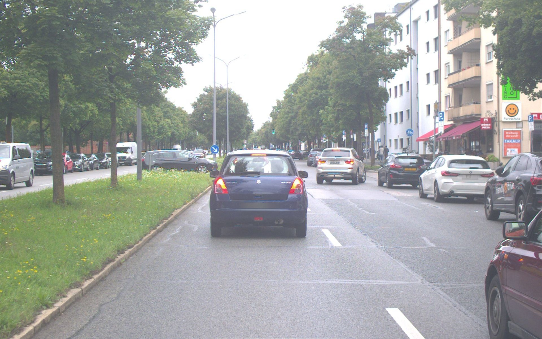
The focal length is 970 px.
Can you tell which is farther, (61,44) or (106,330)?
(61,44)

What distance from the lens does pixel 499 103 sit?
6719cm

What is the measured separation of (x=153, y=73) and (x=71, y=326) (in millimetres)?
19468

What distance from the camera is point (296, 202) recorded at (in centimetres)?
1596

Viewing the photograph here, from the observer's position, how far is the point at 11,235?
13.0 meters

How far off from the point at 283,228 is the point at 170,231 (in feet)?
8.22

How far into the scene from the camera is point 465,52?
252ft

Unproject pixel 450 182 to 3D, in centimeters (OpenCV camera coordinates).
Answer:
(540, 48, 2884)

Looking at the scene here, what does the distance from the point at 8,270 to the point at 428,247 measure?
748 cm

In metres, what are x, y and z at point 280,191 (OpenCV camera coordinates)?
(0.18, 0.42, 15.91)

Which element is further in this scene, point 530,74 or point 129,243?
point 530,74

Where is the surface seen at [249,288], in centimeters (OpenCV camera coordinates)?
(-22, 134, 1074)

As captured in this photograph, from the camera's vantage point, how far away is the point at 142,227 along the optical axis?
15473mm

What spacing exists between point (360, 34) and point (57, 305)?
63.1 metres

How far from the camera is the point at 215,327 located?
835 centimetres

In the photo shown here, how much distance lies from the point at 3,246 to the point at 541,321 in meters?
7.44

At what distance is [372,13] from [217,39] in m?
42.9

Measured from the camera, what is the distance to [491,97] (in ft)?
228

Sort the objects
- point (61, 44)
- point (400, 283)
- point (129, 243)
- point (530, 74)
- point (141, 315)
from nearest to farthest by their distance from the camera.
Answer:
point (141, 315) < point (400, 283) < point (129, 243) < point (61, 44) < point (530, 74)

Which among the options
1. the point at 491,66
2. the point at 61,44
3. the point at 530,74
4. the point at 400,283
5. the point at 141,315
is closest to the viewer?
the point at 141,315

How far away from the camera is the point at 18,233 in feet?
45.1

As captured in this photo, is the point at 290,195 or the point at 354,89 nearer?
the point at 290,195

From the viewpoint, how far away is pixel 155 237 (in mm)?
15751
